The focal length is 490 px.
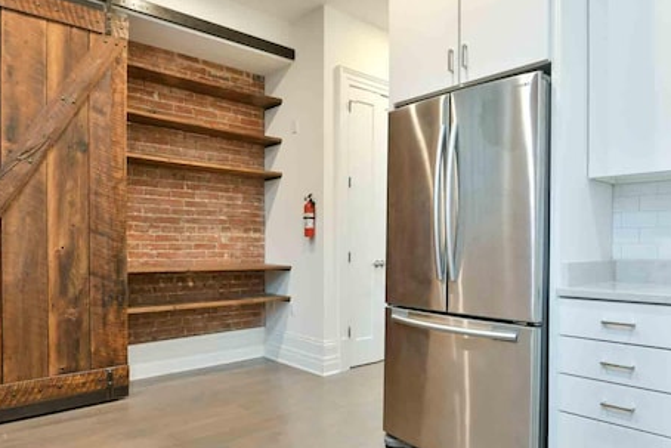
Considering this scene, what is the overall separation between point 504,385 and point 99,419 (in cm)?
246

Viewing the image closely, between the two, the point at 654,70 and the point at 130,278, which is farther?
the point at 130,278

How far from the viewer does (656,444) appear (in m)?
1.83

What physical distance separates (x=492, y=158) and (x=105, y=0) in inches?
114

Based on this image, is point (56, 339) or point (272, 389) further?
point (272, 389)

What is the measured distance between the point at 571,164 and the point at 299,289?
2.73 m

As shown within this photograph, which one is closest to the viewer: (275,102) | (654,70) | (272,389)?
(654,70)

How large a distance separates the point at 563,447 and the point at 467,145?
1.38 m

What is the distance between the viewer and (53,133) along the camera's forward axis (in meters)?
3.11

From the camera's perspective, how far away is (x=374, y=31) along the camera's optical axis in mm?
4697

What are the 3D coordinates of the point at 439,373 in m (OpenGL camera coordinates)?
(0.51, -0.73, -2.35)

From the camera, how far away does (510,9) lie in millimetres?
2281

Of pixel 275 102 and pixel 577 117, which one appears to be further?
pixel 275 102

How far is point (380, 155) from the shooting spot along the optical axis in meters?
4.69

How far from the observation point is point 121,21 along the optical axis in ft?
11.5

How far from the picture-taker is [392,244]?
2.65 m

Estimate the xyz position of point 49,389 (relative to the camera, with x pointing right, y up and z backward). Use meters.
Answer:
(-1.86, -1.08, -3.01)

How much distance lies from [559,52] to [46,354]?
3.35m

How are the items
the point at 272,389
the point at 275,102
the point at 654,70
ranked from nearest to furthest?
the point at 654,70
the point at 272,389
the point at 275,102

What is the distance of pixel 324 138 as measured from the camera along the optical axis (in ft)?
13.9

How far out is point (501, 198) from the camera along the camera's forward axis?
2190 mm

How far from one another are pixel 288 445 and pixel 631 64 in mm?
2528

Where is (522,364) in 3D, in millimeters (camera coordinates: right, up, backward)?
(794, -602, -2078)
